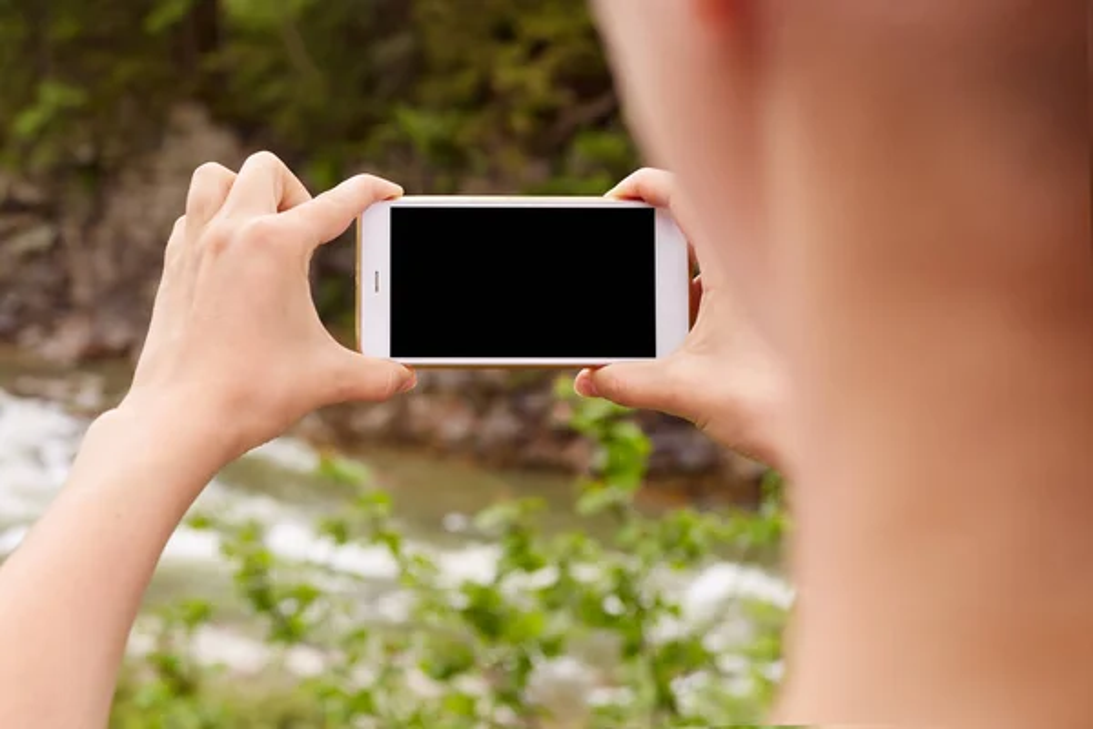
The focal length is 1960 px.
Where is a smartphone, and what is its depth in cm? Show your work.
Location: (518, 281)
Edges: (357, 281), (689, 285)
Size in pixels = √((689 - 357)² + (285 - 281)²) = 332 px
Real size ≈ 14.1 cm
Distance = focal length · real size / size in pixels = 1960 · 14.1 / 332 = 83.2 cm
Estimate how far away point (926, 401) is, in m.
0.415
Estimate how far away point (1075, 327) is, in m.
0.414
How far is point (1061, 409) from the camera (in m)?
0.414
